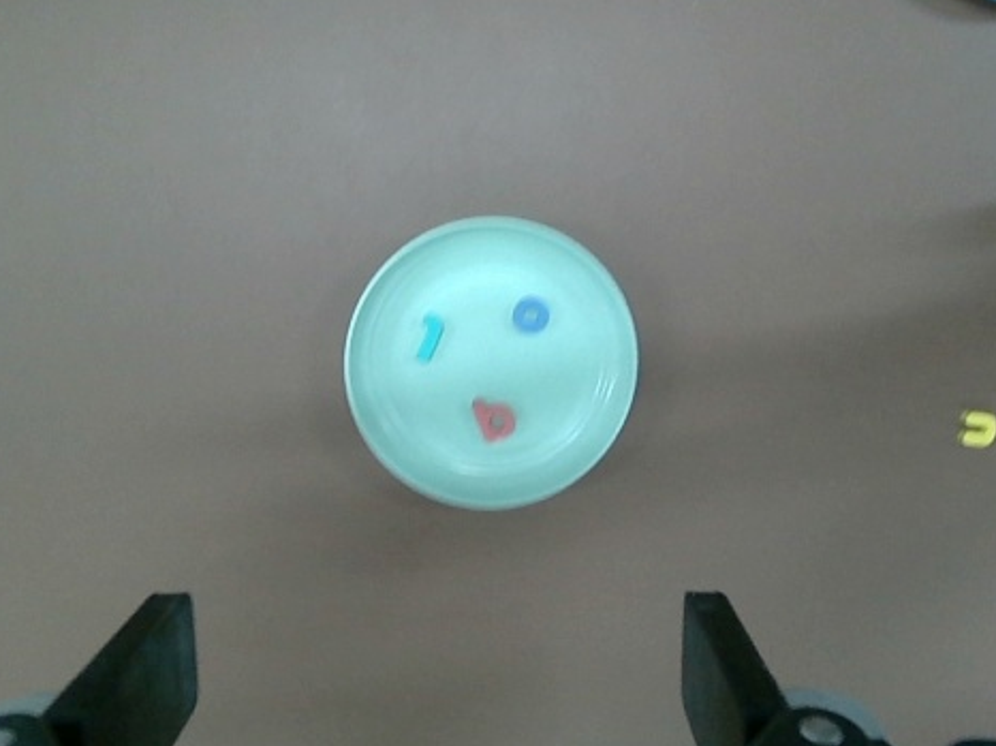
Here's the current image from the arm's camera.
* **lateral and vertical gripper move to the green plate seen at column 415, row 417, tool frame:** 0.04 meters left, then 0.06 meters down
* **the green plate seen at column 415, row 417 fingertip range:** 0.41 meters
